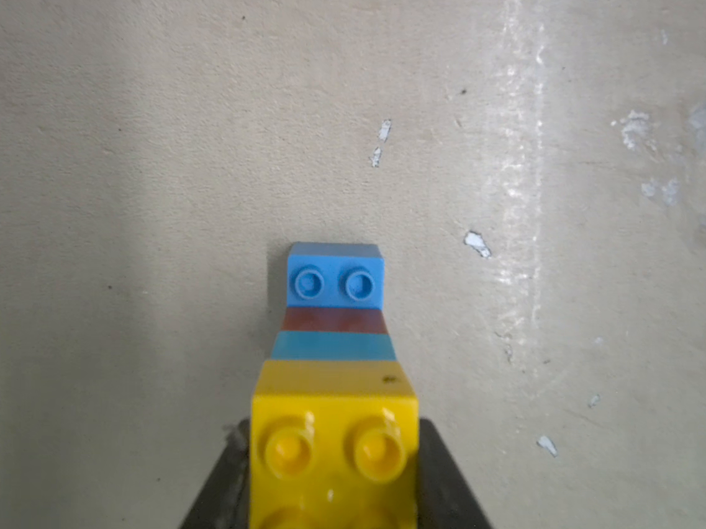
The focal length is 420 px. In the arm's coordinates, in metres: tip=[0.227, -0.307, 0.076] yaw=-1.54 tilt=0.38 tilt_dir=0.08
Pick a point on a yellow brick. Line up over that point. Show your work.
Yellow brick: pixel (333, 495)
Going straight down, the gripper lands at: (340, 440)
Offset right in the picture ≈ -0.001 m
Offset up in the picture ≈ 0.005 m (as if seen from straight overhead; perspective puts the point's pixel below the landing spot)
Picture right, in the arm's axes = (cos(yaw), sin(yaw)) = (cos(-1.54), sin(-1.54)) = (0.031, -1.000)
Picture up, in the arm's axes = (-sin(yaw), cos(yaw)) = (1.000, 0.031)
Move = offset right × picture right + offset up × picture up = -0.001 × (0.031, -1.000) + 0.005 × (1.000, 0.031) = (0.005, 0.001) m
Target = tip + move = (0.227, -0.307) + (0.005, 0.001) = (0.232, -0.306) m
Distance to move = √(0.005² + 0.001²) = 0.005 m
Already lined up (within 0.02 m)? 0.005 < 0.02, so yes
